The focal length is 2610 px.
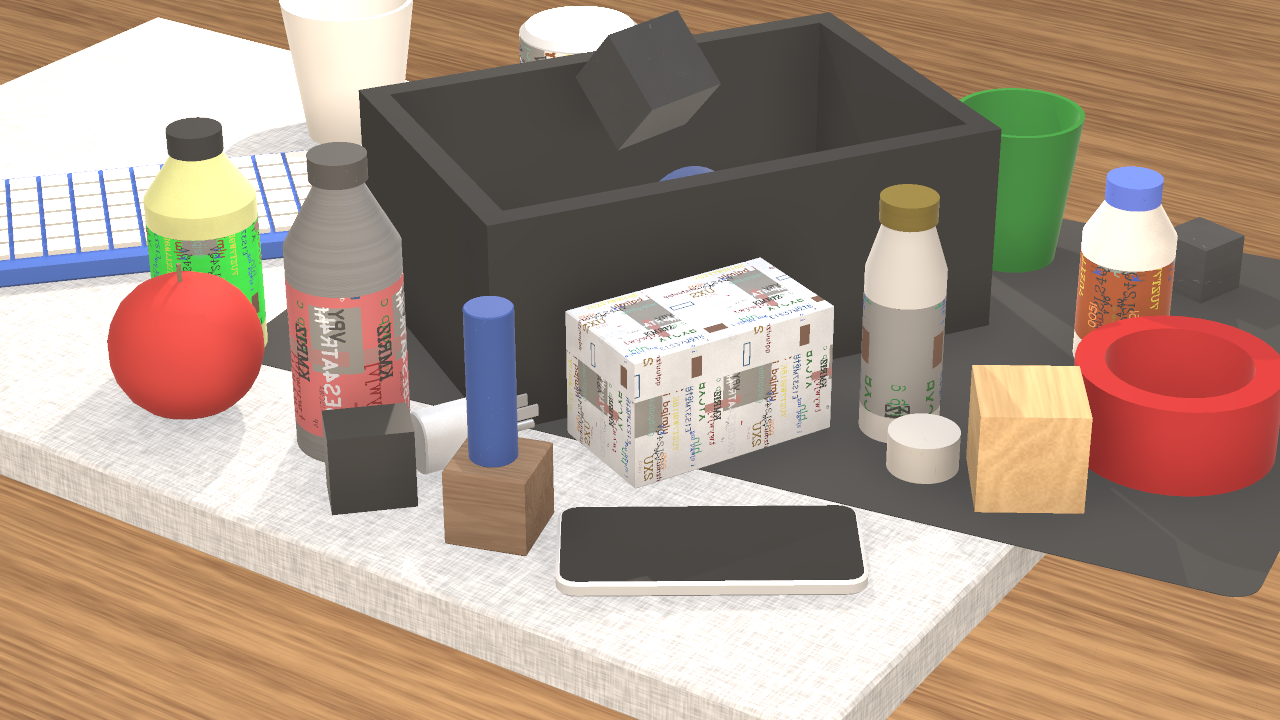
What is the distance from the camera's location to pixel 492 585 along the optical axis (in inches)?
48.73

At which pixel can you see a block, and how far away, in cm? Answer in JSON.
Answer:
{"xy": [370, 458], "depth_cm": 128.4}

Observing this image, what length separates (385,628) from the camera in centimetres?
244.2

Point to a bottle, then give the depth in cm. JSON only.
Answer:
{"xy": [1126, 254], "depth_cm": 138.6}

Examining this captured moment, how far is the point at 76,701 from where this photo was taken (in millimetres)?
2340

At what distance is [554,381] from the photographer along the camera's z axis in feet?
4.486

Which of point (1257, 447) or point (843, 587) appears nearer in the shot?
point (843, 587)

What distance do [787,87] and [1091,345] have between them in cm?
31.0

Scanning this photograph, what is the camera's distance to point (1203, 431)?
1289 mm

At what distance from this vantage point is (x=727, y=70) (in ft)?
5.088

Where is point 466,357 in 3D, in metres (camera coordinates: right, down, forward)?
(-0.082, -0.001, 1.231)

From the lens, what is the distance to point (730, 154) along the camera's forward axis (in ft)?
5.175

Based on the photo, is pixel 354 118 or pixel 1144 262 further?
pixel 354 118

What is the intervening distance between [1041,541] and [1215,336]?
16.9 centimetres

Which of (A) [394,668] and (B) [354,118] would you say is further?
(A) [394,668]

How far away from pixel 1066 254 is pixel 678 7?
2.414 metres

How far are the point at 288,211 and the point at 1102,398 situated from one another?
1.735ft

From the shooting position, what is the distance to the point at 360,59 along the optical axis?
166.5 centimetres

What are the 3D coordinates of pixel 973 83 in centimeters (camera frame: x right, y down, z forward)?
(46.6, -38.6, 364.2)
